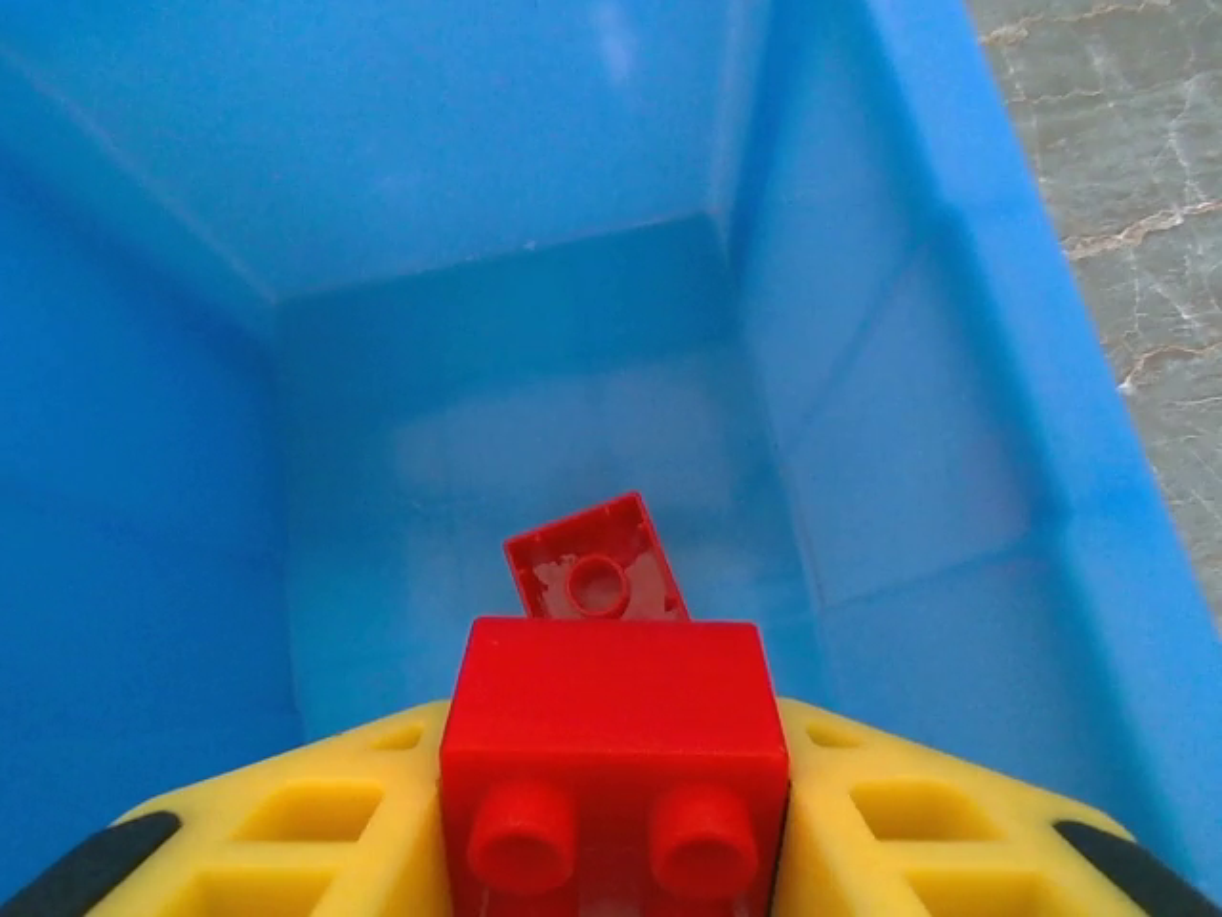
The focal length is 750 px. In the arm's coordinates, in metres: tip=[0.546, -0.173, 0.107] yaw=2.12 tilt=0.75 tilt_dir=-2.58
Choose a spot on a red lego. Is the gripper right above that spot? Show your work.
Red lego: at (617, 759)
Spot straight below the gripper: (611, 738)
Gap right in the picture ~ 0.001 m
Gap up in the picture ~ -0.001 m
Picture right, in the arm's axes = (cos(yaw), sin(yaw)) = (cos(2.12), sin(2.12)) = (-0.522, 0.853)
Picture up, in the arm's axes = (-sin(yaw), cos(yaw)) = (-0.853, -0.522)
Move = gap right * picture right + gap up * picture up = 0.001 * (-0.522, 0.853) + (-0.001) * (-0.853, -0.522) = (0.000, 0.001) m
Goal = tip + move = (0.546, -0.173) + (0.000, 0.001) = (0.546, -0.172) m
Length of the move = sqrt(0.000**2 + 0.001**2) = 0.001 m
Lined up (within 0.02 m)? 0.001 < 0.02, so yes
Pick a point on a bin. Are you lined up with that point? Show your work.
Bin: at (379, 285)
Spot straight below the gripper: (611, 738)
Gap right in the picture ~ -0.065 m
Gap up in the picture ~ 0.112 m
Picture right, in the arm's axes = (cos(yaw), sin(yaw)) = (cos(2.12), sin(2.12)) = (-0.522, 0.853)
Picture up, in the arm's axes = (-sin(yaw), cos(yaw)) = (-0.853, -0.522)
Move = gap right * picture right + gap up * picture up = -0.065 * (-0.522, 0.853) + 0.112 * (-0.853, -0.522) = (-0.062, -0.114) m
Goal = tip + move = (0.546, -0.173) + (-0.062, -0.114) = (0.484, -0.287) m
Length of the move = sqrt((-0.062)**2 + (-0.114)**2) = 0.130 m
Lined up (within 0.02 m)? 0.130 >= 0.02, so no
